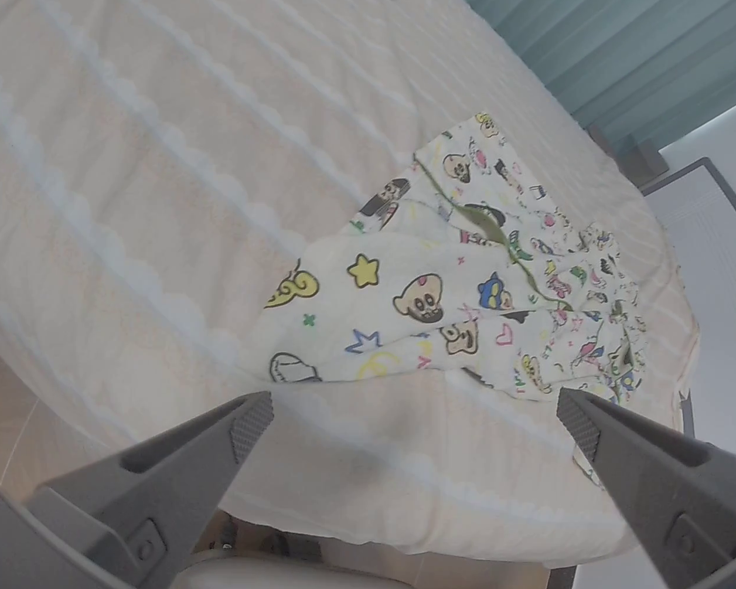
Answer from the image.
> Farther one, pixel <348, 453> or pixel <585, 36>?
Pixel <585, 36>
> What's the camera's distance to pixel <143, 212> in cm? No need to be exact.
15cm
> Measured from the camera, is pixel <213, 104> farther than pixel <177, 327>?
Yes
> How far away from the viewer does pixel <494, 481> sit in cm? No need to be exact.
22cm
